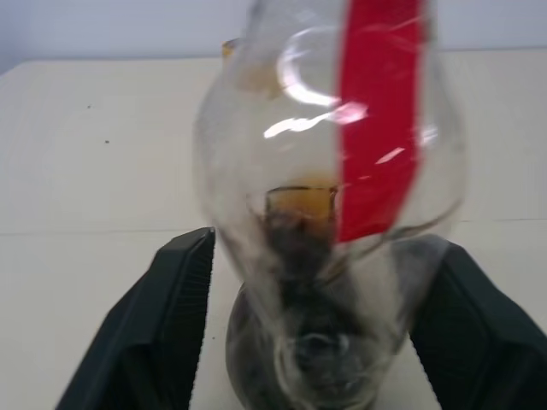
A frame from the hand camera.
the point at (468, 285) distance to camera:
70 millimetres
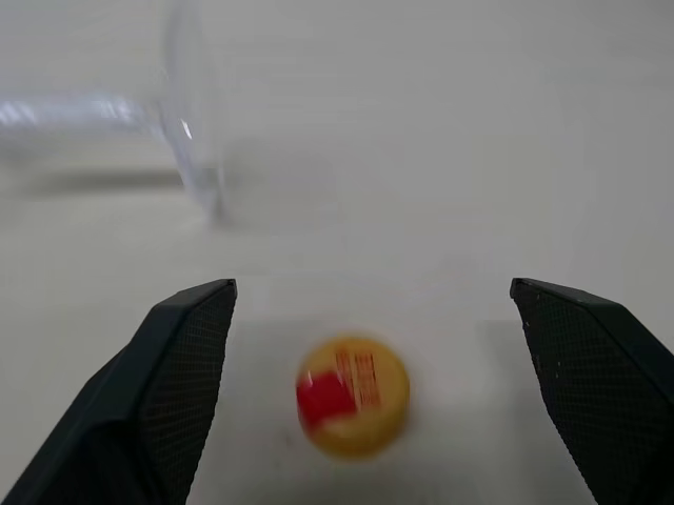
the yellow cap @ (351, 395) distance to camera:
104 millimetres
